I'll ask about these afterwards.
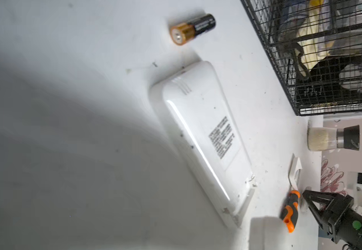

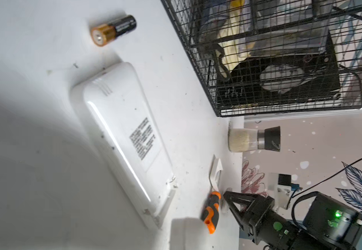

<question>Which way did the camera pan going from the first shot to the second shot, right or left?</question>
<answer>right</answer>
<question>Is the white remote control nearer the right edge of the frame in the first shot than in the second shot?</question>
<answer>yes</answer>
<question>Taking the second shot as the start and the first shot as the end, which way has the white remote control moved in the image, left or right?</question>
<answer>right</answer>
